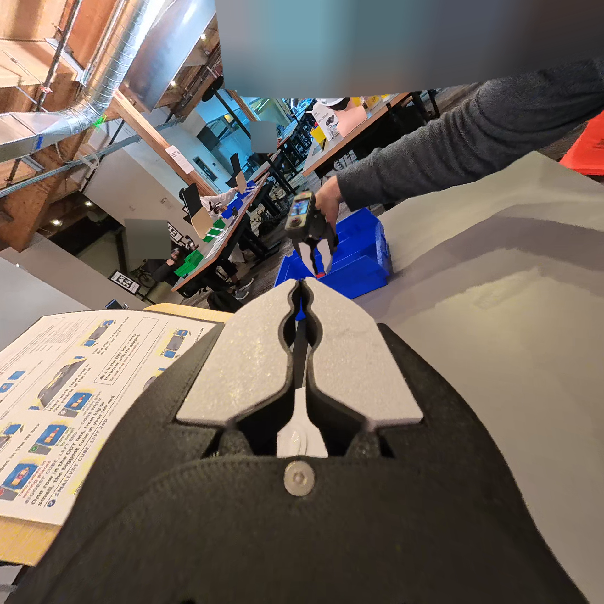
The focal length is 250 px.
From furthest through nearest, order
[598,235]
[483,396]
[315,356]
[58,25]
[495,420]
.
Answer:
[58,25] > [598,235] > [483,396] > [495,420] > [315,356]

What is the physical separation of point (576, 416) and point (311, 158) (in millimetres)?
1964

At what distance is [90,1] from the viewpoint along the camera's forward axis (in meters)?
2.893

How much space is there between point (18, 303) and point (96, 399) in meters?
4.655

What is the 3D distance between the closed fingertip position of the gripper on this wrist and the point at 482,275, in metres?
0.419

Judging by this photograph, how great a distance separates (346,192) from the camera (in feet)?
1.754

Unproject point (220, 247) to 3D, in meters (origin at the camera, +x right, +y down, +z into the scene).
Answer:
(-0.765, -0.516, 2.394)

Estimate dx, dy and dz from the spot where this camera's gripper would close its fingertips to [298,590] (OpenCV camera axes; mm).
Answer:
(-1, 53, -106)

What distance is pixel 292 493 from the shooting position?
48 mm

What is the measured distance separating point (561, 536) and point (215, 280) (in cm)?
281.7

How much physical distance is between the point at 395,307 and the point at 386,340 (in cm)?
44.8

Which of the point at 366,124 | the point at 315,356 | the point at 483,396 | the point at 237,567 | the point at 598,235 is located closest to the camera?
the point at 237,567

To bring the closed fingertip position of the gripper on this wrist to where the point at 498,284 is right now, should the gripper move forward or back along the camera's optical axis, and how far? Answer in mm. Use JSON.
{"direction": "forward", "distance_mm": 257}

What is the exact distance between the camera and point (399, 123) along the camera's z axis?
1577mm

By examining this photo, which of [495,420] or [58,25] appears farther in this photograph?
[58,25]

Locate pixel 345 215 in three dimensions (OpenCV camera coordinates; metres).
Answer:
(0.430, -0.859, 2.520)

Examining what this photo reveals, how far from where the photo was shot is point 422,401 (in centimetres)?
6.7

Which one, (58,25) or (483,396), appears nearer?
(483,396)

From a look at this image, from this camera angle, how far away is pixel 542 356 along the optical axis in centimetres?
30.7

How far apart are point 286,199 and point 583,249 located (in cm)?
464.9

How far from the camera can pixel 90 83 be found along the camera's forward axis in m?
3.184

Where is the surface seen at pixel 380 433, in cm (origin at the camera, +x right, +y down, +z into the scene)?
(1.9, 3.1, 6.1)

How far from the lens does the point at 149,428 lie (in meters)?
0.061

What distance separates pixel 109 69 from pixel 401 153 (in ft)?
14.370

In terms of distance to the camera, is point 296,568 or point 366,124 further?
point 366,124

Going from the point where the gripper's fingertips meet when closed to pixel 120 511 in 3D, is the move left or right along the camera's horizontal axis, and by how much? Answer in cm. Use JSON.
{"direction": "left", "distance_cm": 3.2}

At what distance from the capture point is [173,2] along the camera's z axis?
9.548 ft
